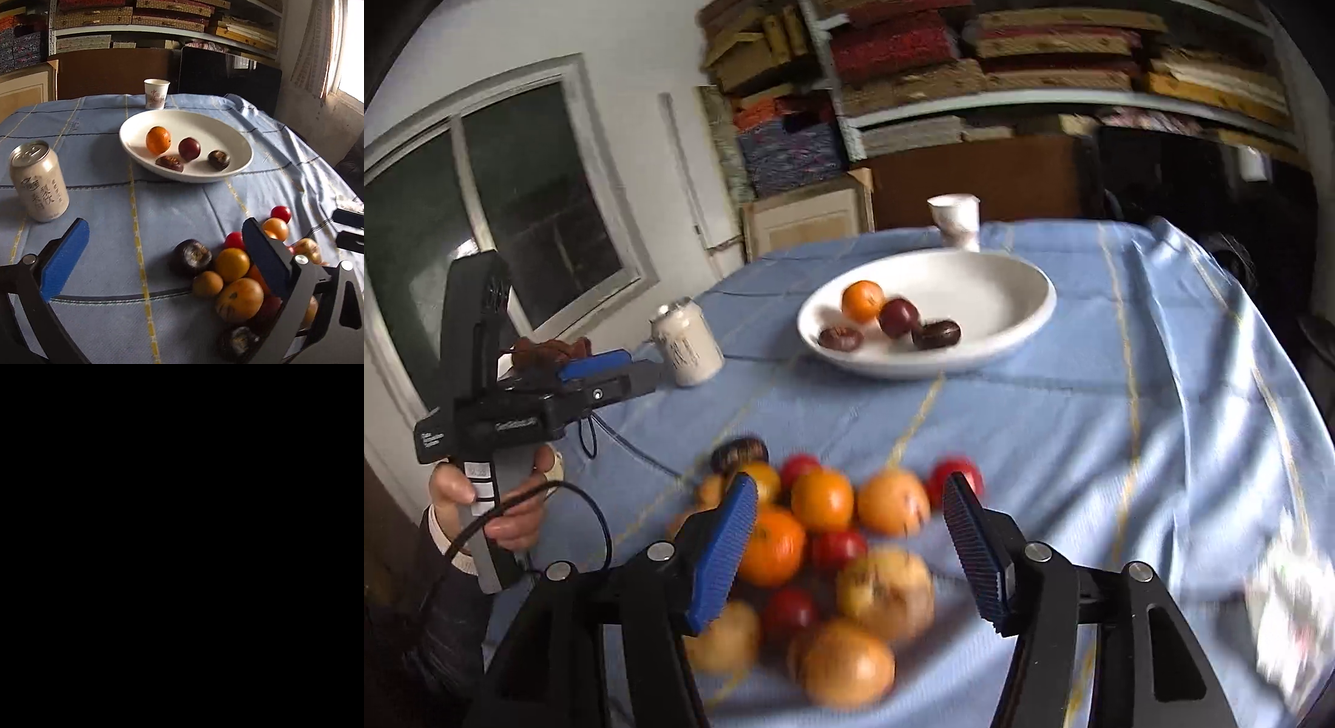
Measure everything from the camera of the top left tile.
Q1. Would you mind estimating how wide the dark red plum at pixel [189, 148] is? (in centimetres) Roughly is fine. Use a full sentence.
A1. To grasp the dark red plum at pixel [189, 148], the gripper must open about 4 cm.

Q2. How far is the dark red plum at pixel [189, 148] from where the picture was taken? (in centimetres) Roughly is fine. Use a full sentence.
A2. From the viewpoint of this photo, the dark red plum at pixel [189, 148] is 31 cm away.

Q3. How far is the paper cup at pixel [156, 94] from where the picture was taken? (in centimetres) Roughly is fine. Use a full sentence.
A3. The camera sees the paper cup at pixel [156, 94] at a depth of 49 cm.

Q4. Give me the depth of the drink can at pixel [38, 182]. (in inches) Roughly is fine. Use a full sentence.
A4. The camera sees the drink can at pixel [38, 182] at a depth of 7 in.

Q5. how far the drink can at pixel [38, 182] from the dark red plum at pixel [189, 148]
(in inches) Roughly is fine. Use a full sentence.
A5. The actual distance between the drink can at pixel [38, 182] and the dark red plum at pixel [189, 148] is close to 9 in.

